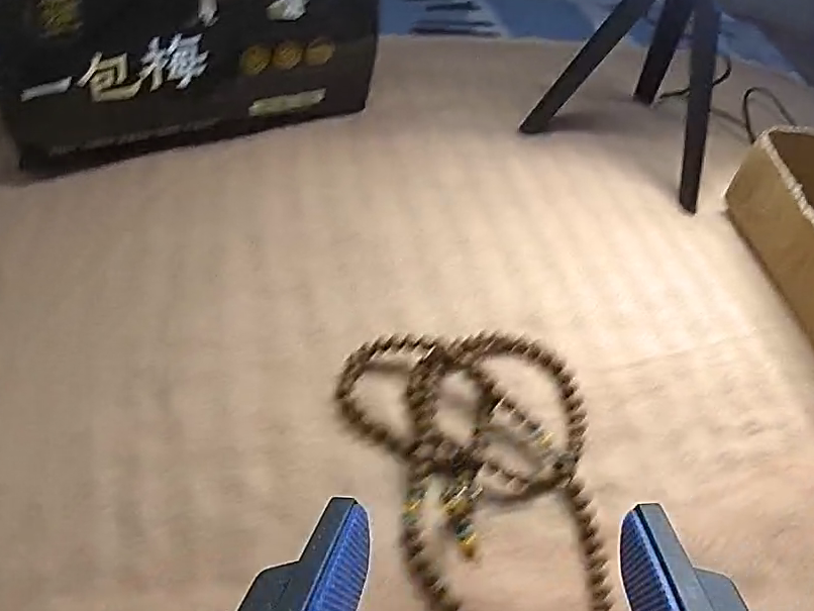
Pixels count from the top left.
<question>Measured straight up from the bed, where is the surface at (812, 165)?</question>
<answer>0.045m</answer>
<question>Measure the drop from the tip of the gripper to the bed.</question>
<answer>0.097m</answer>
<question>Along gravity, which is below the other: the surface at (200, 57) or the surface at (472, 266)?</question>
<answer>the surface at (472, 266)</answer>
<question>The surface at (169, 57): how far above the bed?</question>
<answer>0.061m</answer>
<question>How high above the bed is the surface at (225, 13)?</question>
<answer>0.080m</answer>
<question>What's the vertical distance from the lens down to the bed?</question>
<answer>0.220m</answer>
